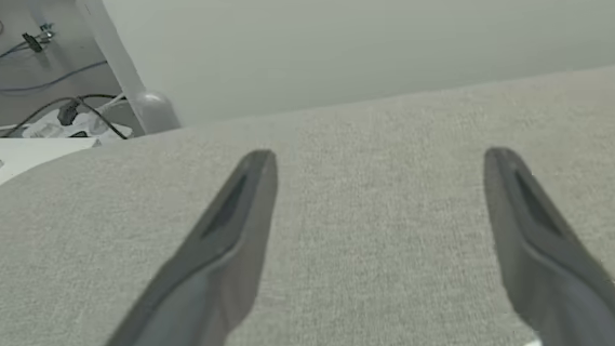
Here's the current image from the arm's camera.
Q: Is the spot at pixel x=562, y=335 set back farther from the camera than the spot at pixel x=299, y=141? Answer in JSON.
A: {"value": false}
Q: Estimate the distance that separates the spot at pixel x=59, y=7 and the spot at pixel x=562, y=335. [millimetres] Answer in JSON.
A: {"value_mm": 1810}
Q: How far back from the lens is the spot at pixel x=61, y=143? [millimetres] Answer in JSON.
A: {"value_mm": 774}
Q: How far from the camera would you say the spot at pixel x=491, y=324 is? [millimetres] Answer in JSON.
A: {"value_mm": 223}
